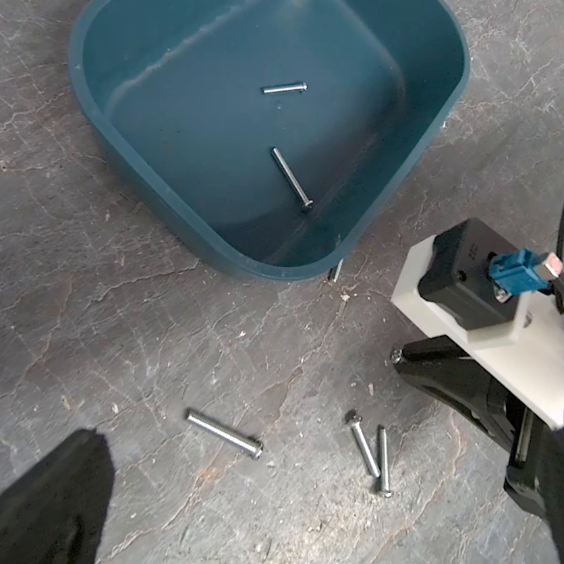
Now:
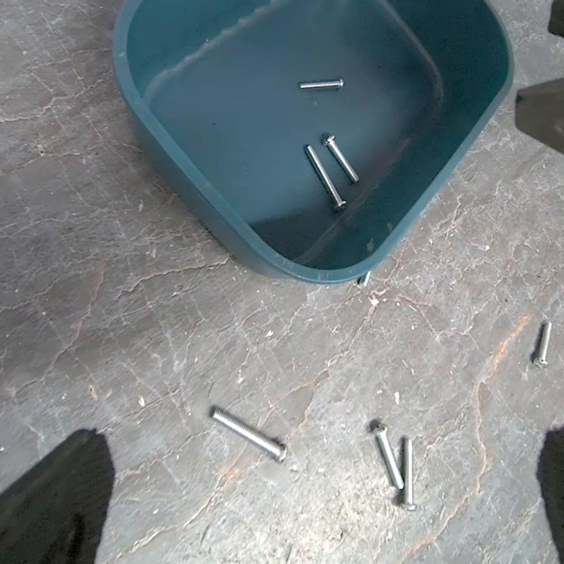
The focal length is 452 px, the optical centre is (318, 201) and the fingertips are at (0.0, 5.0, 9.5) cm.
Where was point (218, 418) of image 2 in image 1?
[193, 420]
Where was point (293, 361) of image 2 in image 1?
[266, 360]
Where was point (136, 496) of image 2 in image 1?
[114, 502]
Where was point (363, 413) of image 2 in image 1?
[338, 406]
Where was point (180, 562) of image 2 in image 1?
[160, 563]
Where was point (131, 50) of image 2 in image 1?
[88, 62]
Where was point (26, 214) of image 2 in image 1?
out of view
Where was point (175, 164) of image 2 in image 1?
[135, 173]
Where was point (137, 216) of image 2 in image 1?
[104, 226]
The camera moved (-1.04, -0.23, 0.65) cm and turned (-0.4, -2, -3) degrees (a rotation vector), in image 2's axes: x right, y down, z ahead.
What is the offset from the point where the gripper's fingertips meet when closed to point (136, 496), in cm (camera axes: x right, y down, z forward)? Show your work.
Match in image 1: (114, 502)
Lens distortion: small
Without the rotation = (114, 502) rotated by (0.4, 2, 3) degrees = (119, 482)
Disparity in x = 119 - 136 = -17 px
Pixels from centre = 119 - 318 = -199 px
Depth = (focal length · move right - pixels from centre · move ahead) / disparity = (452 · (-1.04) - (-199) · 0.65) / (-17) = (-470.08 - (-129.35)) / (-17) = -340.73 / (-17) = 20.0 cm
Right of the camera ≈ -8.1 cm
Down from the camera ≈ 12.2 cm
From the fingertips = (right, down, depth) - fingertips = (-8.1, 12.2, 20.0) - (0.0, 5.0, 9.5) = (-8.1, 7.2, 10.5) cm
Is that point where the fingertips would close? no
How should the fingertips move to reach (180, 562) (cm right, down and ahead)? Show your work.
Match in image 1: (160, 563)
Lens distortion: small, but non-square pixels can throw off triangulation
Depth by eye ≈ 20.1 cm
Right of the camera ≈ -6.1 cm
Down from the camera ≈ 15.1 cm
From the fingertips = (right, down, depth) - fingertips = (-6.1, 15.1, 20.1) - (0.0, 5.0, 9.5) = (-6.1, 10.1, 10.6) cm
Is that point where the fingertips would close? no
